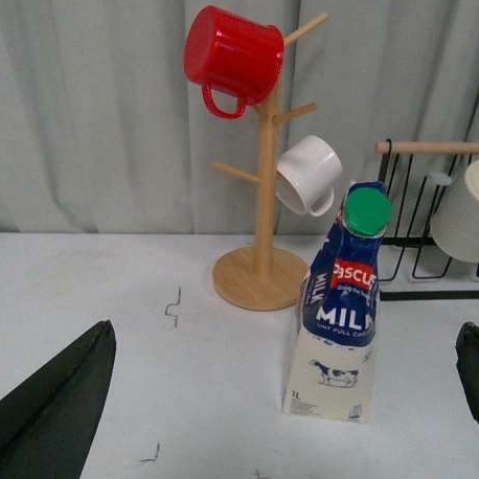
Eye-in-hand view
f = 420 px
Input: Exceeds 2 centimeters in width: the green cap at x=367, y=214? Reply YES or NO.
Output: YES
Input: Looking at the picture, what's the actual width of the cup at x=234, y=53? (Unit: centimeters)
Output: Around 8.7 centimeters, I'd say.
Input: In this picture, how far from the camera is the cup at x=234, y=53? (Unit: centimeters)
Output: Estimated at 35.2 centimeters.
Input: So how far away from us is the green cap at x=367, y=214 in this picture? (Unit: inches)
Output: The camera is 10.5 inches from the green cap at x=367, y=214.
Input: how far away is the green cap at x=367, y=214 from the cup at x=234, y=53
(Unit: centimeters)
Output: Somewhere around 18.6 centimeters.
